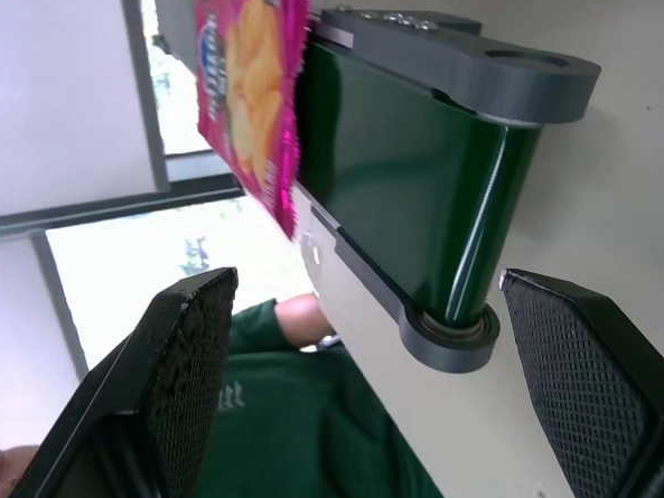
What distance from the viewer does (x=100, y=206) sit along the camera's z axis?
945 mm

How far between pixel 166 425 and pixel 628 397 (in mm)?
66

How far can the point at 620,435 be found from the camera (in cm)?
6.3

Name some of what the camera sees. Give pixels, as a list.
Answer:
- green shirt (305, 425)

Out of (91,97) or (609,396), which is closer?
(609,396)

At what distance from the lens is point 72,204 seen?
0.930 meters

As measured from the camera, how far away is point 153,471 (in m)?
0.061

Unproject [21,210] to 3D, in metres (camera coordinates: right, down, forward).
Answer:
(-0.654, -0.080, 0.910)

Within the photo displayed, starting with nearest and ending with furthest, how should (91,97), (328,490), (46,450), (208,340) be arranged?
(46,450), (208,340), (328,490), (91,97)

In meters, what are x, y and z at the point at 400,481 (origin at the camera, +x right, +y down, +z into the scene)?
(0.099, 0.337, 0.633)

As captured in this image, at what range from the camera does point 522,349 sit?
9.6cm

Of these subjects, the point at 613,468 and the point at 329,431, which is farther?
the point at 329,431

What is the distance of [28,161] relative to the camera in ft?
2.855

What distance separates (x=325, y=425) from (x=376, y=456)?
0.086 m

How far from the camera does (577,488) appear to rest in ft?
0.240

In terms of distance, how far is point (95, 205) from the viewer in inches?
37.09

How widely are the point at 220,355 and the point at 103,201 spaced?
98.7 centimetres
